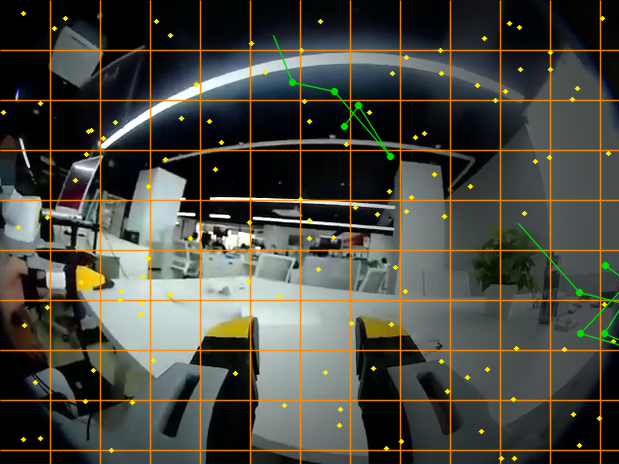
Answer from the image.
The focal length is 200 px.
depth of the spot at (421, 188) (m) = 2.77
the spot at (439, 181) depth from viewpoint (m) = 2.72
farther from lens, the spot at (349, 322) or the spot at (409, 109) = spot at (409, 109)
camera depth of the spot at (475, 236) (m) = 2.28
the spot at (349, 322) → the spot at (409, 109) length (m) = 2.50
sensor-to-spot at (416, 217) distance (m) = 2.71
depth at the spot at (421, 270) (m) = 2.53
